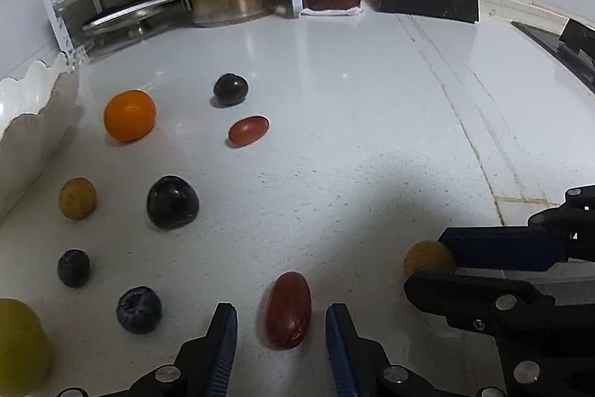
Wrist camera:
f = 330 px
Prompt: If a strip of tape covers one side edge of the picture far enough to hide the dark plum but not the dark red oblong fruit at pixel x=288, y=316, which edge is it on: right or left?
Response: Left

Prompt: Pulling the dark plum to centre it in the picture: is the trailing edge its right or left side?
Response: Left

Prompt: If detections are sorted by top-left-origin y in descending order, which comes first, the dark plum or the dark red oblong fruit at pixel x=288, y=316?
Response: The dark red oblong fruit

